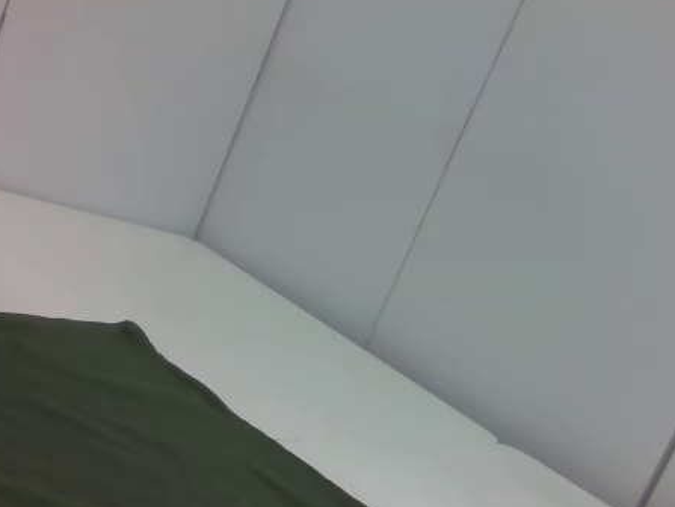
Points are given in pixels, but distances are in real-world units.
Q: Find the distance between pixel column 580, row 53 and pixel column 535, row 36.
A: about 2.4 inches
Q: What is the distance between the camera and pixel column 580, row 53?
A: about 40.4 inches
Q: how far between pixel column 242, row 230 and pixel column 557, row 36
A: about 19.1 inches
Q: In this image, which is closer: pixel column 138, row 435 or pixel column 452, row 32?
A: pixel column 138, row 435
